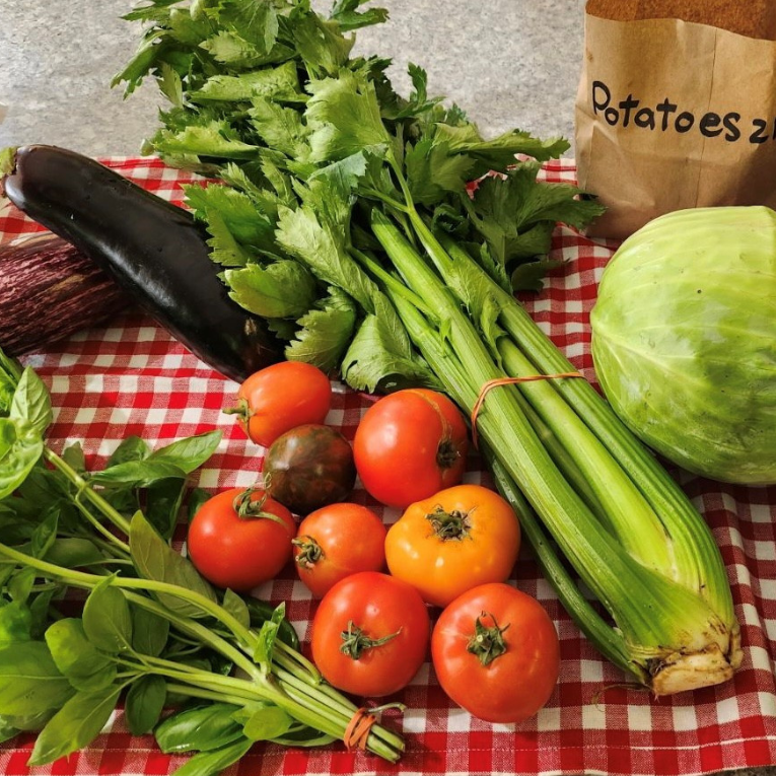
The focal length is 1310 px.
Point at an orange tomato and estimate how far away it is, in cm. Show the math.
Position in the image: (454, 543)
Endpoints: (389, 566), (517, 519)
Size in the image = √((517 - 389)² + (566 - 519)²) = 136 px
True size ≈ 7.8 cm
Depth = focal length × true size / size in the image = 1310 × 7.8 / 136 = 75.1 cm
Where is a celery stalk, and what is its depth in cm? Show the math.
Position in the image: (577, 530)
Endpoints: (370, 218), (719, 680)
Size in the image = √((719 - 370)² + (680 - 218)²) = 579 px
True size ≈ 33.5 cm
Depth = focal length × true size / size in the image = 1310 × 33.5 / 579 = 75.8 cm
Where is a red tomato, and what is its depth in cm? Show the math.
Position in the image: (497, 653)
Endpoints: (473, 589), (520, 720)
Size in the image = √((520 - 473)² + (720 - 589)²) = 139 px
True size ≈ 7.4 cm
Depth = focal length × true size / size in the image = 1310 × 7.4 / 139 = 69.7 cm
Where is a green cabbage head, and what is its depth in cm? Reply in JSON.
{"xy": [733, 342], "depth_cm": 71.9}
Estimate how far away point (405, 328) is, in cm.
86.0
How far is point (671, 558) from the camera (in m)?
0.74
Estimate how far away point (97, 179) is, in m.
0.91
